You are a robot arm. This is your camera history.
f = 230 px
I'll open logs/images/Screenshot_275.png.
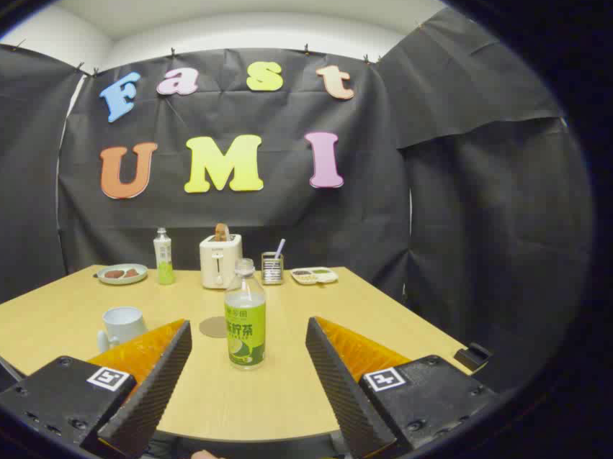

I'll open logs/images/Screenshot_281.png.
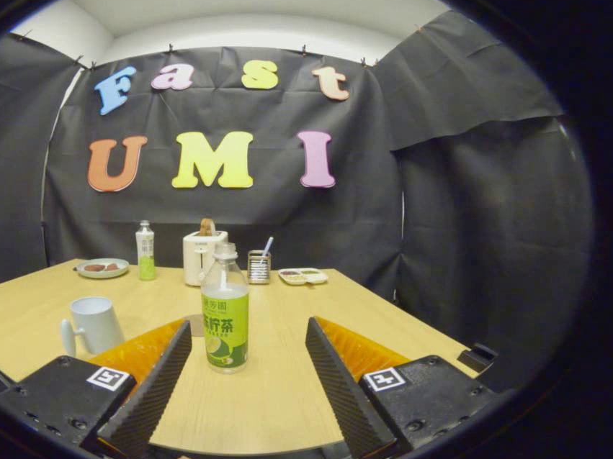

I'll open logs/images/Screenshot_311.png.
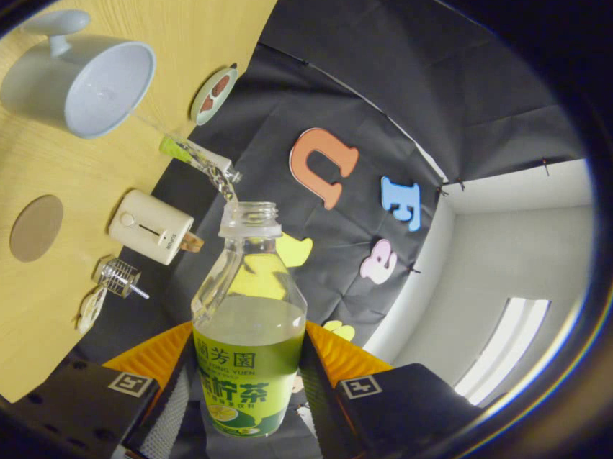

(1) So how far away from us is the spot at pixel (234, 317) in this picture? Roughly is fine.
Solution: 10 cm
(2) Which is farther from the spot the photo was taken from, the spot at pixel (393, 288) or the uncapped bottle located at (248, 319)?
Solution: the spot at pixel (393, 288)
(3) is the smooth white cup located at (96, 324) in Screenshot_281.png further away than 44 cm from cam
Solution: no
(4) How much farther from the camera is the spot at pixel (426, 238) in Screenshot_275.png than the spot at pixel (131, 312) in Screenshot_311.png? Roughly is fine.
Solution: 39 cm
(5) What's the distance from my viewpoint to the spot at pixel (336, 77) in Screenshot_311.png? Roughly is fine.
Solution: 77 cm
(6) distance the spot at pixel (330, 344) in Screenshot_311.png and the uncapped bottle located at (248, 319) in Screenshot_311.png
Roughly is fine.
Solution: 5 cm
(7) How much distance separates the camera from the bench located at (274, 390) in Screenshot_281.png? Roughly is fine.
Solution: 23 cm
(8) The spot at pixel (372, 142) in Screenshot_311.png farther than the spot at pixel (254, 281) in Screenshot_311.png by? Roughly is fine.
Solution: 83 cm
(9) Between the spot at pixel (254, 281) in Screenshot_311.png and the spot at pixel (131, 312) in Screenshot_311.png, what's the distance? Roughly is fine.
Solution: 84 cm
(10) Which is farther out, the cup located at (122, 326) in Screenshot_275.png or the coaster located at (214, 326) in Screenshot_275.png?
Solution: the coaster
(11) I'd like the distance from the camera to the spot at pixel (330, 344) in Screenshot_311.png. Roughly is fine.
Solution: 11 cm
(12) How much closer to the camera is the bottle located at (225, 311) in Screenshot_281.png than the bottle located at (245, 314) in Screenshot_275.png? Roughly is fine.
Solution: 4 cm
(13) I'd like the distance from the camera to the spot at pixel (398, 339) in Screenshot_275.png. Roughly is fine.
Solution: 40 cm
